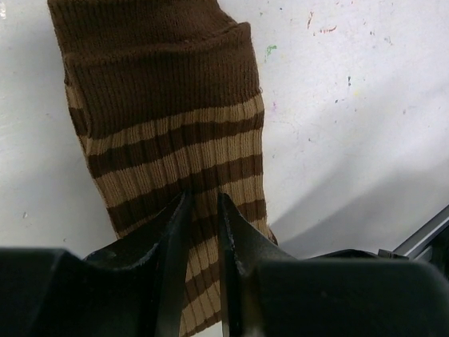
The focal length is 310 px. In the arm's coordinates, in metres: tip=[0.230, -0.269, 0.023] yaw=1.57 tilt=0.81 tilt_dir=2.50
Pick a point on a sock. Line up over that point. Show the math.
Sock: pixel (163, 87)
Going straight down, the gripper lands at: (203, 198)
Offset right in the picture ≈ -0.021 m
Offset up in the picture ≈ 0.052 m
Picture right, in the arm's axes = (cos(yaw), sin(yaw)) = (cos(1.57), sin(1.57)) = (0.001, 1.000)
Picture up, in the arm's axes = (-sin(yaw), cos(yaw)) = (-1.000, 0.001)
Move = offset right × picture right + offset up × picture up = -0.021 × (0.001, 1.000) + 0.052 × (-1.000, 0.001) = (-0.052, -0.021) m
Goal = tip + move = (0.230, -0.269) + (-0.052, -0.021) = (0.178, -0.290) m
Distance to move = √((-0.052)² + (-0.021)²) = 0.056 m
Lined up already (within 0.02 m)? 0.056 ≥ 0.02, so no
